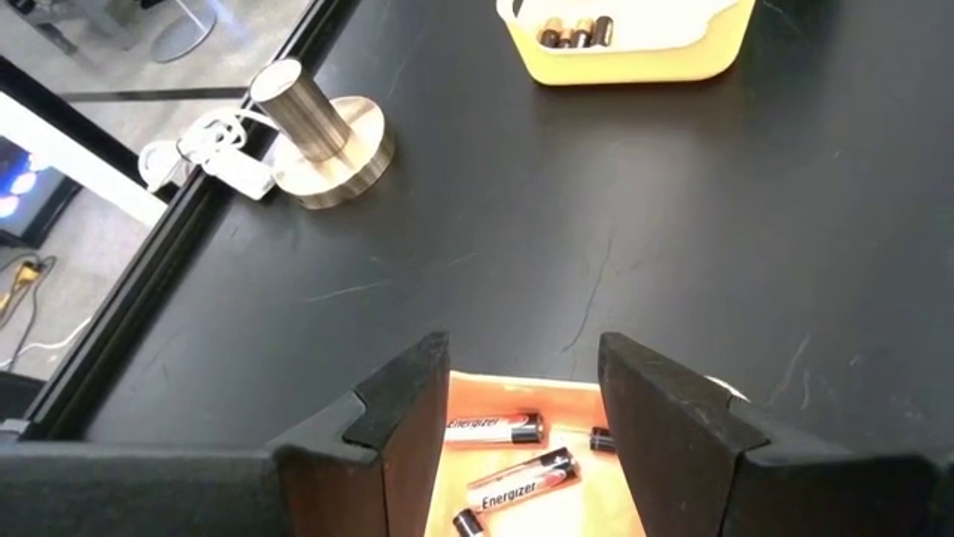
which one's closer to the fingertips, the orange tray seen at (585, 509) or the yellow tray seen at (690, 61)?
orange tray
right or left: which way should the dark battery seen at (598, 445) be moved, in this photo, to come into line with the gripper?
left
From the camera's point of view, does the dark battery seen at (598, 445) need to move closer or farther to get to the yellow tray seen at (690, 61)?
farther
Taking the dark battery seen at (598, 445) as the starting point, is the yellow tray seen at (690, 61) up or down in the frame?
up
